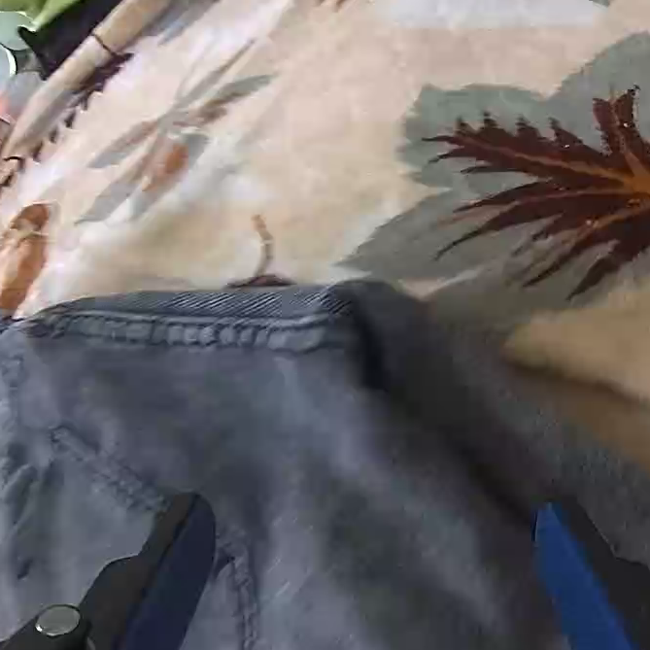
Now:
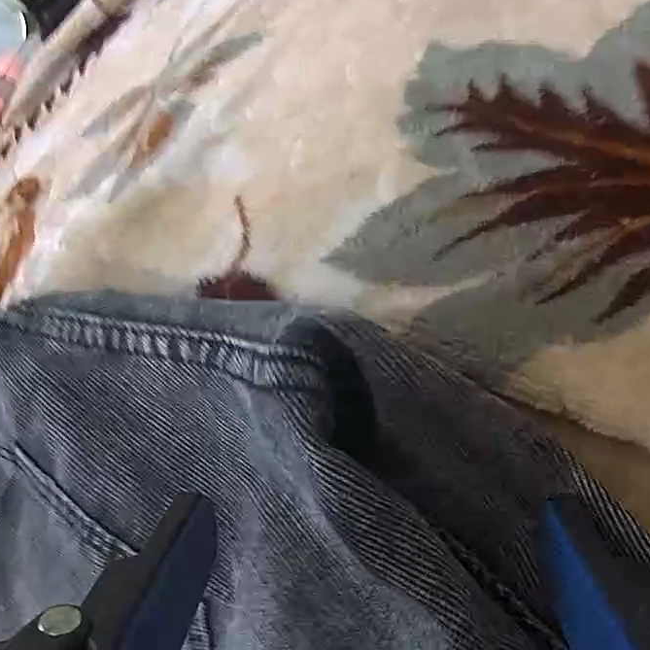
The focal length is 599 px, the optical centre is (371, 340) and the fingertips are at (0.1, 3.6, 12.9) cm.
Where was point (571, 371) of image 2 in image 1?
[551, 335]
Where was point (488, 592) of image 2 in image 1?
[500, 501]
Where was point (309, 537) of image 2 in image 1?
[343, 482]
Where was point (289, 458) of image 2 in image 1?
[327, 413]
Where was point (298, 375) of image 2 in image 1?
[337, 336]
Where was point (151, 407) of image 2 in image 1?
[192, 389]
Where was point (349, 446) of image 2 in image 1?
[383, 394]
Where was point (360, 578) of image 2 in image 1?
[395, 508]
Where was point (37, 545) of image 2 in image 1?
[80, 517]
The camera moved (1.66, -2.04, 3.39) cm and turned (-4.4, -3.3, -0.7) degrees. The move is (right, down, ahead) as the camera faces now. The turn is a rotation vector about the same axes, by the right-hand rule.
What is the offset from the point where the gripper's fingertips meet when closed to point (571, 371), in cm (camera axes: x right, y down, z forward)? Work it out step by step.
In image 1: (551, 335)
Lens distortion: small
With the camera's turn undone = (551, 335) rotated by (4.4, 3.3, 0.7) degrees = (590, 291)
Shift in y = 291 - 371 = -80 px
Pixels from centre = 291 - 340 = -49 px
Depth = (focal length * move down - pixels from centre * move ahead) / shift = (599 * (-2.04) - (-49) * 3.39) / (-80) = (-1221.96 - (-166.11)) / (-80) = -1055.85 / (-80) = 13.2 cm
Right of the camera: about 4.6 cm
Down from the camera: about 0.7 cm
From the fingertips = (right, down, depth) - fingertips = (4.6, 0.7, 13.2) - (0.1, 3.6, 12.9) = (4.5, -2.9, 0.3) cm
If I closed now, would that point be between the fingertips? no
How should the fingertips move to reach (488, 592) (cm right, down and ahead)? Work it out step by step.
In image 1: (500, 501)
Lens distortion: large, but it mostly cancels out here
With the camera's turn undone = (500, 501) rotated by (4.4, 3.3, 0.7) degrees = (532, 456)
Shift in y = 456 - 592 = -136 px
Pixels from centre = 456 - 340 = 116 px
Depth = (focal length * move down - pixels from centre * move ahead) / shift = (599 * (-2.04) - 116 * 3.39) / (-136) = (-1221.96 - 393.24) / (-136) = -1615.2 / (-136) = 11.9 cm
Right of the camera: about 2.5 cm
Down from the camera: about 5.4 cm
From the fingertips = (right, down, depth) - fingertips = (2.5, 5.4, 11.9) - (0.1, 3.6, 12.9) = (2.4, 1.8, -1.0) cm
If I closed now, would that point be between the fingertips? maybe
